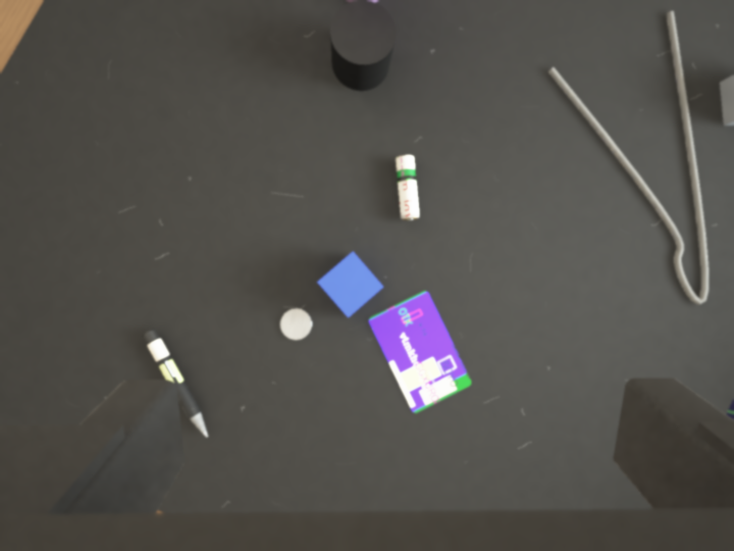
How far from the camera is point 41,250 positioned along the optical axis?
0.366 meters

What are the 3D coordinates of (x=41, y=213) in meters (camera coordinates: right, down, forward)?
(-0.259, -0.049, 0.367)

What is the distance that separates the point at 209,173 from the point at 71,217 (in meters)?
0.113

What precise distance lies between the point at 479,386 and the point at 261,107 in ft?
0.955

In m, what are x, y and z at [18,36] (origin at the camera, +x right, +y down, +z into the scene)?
(-0.808, -0.555, 1.074)

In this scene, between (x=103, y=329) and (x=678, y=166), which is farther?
(x=678, y=166)

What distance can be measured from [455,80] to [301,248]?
19.2 cm

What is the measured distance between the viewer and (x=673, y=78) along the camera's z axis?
1.313 feet

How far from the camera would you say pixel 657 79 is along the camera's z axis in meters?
0.399

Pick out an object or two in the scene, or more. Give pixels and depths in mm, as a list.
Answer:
- pen (175, 376): 360 mm
- block (350, 284): 344 mm
- coin (296, 323): 373 mm
- battery (407, 188): 370 mm
- card (420, 351): 379 mm
- cylinder (362, 44): 340 mm

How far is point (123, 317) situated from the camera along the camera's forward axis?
36.8cm

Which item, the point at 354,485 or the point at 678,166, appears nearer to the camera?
the point at 354,485

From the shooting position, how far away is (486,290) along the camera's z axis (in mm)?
385

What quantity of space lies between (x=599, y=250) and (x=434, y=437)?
20.9 cm

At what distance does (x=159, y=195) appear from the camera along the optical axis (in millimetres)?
373

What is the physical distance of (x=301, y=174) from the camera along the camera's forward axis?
1.246ft

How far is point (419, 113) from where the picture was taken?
0.387 m

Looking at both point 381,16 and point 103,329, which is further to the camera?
point 103,329
